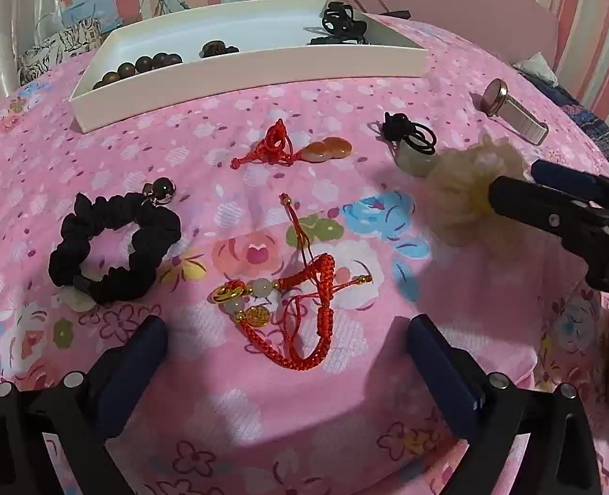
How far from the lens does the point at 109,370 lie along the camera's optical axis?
0.066 m

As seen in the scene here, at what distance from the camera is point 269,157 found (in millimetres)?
155

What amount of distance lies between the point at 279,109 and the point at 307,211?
0.315 ft

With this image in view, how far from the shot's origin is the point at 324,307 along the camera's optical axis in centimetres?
10.3

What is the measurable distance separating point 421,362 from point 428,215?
0.080 metres

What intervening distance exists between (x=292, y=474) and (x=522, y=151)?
0.927 feet

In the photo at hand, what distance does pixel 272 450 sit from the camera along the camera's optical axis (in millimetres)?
81

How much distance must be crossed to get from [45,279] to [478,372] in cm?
19.1

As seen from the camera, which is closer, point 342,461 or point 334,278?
point 342,461

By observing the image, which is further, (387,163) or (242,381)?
(387,163)

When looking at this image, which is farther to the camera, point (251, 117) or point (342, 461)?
point (251, 117)

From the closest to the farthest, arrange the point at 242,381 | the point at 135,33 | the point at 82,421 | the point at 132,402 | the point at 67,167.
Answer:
the point at 82,421, the point at 132,402, the point at 242,381, the point at 67,167, the point at 135,33

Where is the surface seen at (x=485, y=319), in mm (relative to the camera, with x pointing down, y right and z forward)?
(34, 83, 113)

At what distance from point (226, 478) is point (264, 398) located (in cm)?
3.4

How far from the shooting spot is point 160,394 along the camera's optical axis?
88 mm

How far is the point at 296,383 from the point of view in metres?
0.096

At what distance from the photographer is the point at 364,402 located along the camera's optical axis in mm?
93

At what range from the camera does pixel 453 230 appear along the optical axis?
13.9 cm

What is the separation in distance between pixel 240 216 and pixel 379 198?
72 mm

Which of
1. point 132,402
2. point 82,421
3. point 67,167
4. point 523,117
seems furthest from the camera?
point 523,117

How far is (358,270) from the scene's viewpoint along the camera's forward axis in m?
0.124

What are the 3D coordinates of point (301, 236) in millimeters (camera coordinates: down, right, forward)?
(-5, -1, 132)

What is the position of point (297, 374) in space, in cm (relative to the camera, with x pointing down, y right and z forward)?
(4.6, -0.2, 9.8)
